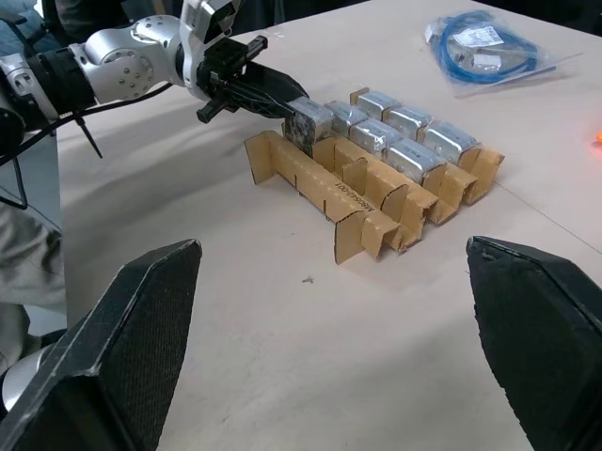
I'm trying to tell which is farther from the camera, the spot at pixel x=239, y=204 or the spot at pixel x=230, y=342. The spot at pixel x=239, y=204
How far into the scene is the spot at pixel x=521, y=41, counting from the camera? 19.1 inches
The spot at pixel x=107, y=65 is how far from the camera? 13.8 inches
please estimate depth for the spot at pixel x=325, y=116 13.0 inches
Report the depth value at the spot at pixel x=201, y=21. 12.4 inches
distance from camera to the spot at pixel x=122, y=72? 14.1 inches
